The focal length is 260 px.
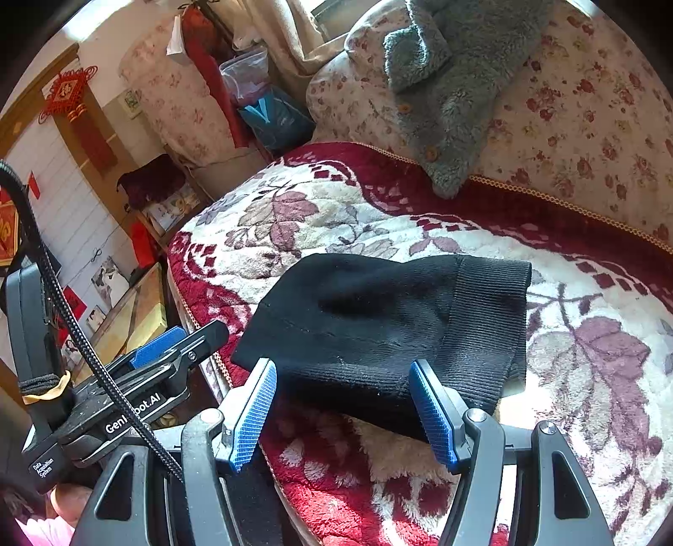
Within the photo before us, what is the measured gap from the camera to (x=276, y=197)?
0.463 m

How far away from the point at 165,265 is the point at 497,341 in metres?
1.448

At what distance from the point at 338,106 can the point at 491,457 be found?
0.750 metres

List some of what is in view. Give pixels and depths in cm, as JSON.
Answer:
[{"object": "ribbed cuff", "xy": [487, 319], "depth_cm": 13.4}, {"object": "pants", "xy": [378, 324], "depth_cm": 19.2}]

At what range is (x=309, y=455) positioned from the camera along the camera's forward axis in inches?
7.23

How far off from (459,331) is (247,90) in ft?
3.020

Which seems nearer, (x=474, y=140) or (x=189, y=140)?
(x=474, y=140)

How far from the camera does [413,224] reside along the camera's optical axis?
39.4 centimetres

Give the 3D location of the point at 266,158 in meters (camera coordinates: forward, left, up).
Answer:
(1.074, 0.335, 0.662)

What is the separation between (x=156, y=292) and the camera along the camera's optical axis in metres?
0.735

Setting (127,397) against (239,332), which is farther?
(239,332)

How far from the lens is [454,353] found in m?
0.137

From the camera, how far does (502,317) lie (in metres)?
0.129

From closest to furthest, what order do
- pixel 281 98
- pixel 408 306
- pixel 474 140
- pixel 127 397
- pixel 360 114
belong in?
pixel 127 397
pixel 408 306
pixel 474 140
pixel 360 114
pixel 281 98

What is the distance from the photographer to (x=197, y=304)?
0.390 meters

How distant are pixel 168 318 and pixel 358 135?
66.8cm

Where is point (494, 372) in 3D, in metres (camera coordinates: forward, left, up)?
(0.111, -0.080, -0.038)

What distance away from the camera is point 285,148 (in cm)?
91.2
